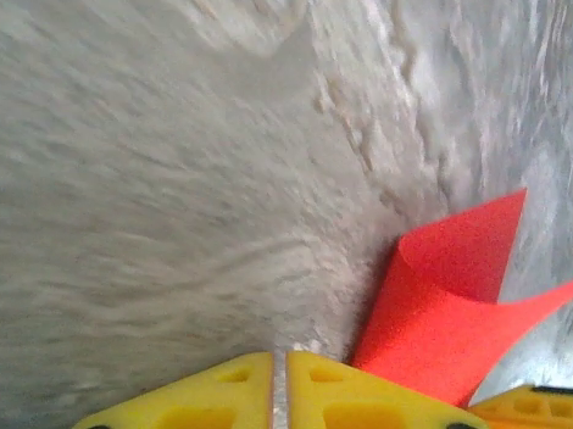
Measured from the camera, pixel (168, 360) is eight centimetres away.
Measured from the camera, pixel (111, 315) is seven centimetres away.
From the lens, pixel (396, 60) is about nine centimetres away.
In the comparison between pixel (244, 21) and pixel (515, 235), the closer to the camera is pixel (244, 21).
